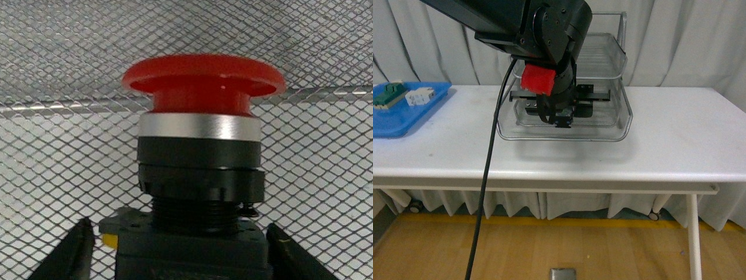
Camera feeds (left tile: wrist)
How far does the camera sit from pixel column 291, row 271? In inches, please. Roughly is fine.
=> 4 in.
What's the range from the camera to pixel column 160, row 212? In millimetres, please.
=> 95 mm.
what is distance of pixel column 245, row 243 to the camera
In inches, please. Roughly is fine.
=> 3 in.
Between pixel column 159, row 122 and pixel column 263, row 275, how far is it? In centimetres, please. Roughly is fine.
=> 4 cm.
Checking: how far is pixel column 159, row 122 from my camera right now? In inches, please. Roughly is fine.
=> 4 in.
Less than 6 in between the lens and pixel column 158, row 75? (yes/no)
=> Yes.
